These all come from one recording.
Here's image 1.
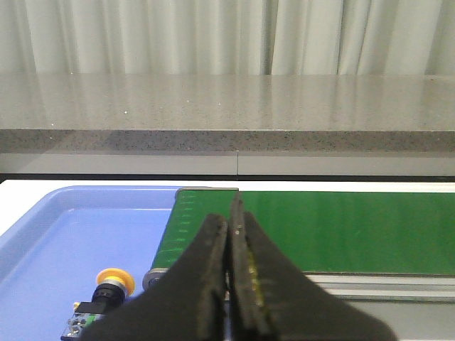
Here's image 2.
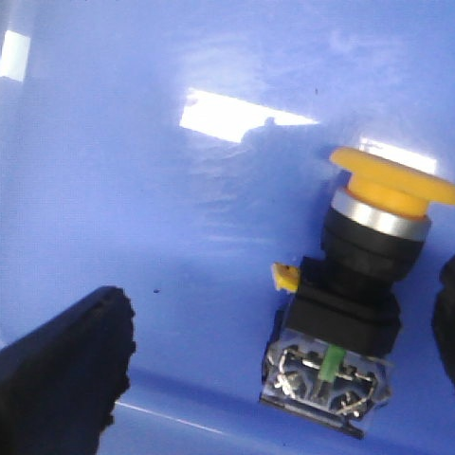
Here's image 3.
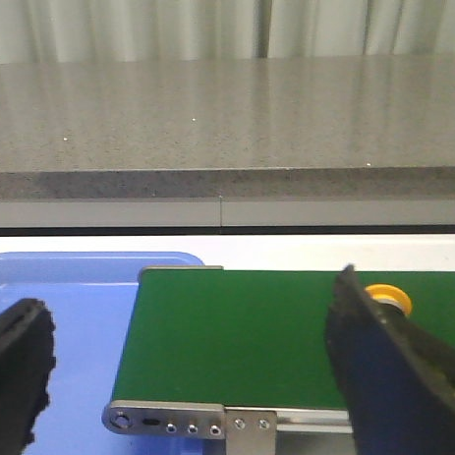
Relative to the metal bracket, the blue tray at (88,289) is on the left in the image.
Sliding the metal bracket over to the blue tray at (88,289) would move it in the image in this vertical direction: up.
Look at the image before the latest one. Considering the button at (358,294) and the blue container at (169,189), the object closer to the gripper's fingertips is the button.
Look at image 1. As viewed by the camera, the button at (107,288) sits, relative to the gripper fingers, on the left.
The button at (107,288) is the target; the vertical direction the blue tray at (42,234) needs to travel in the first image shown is down.
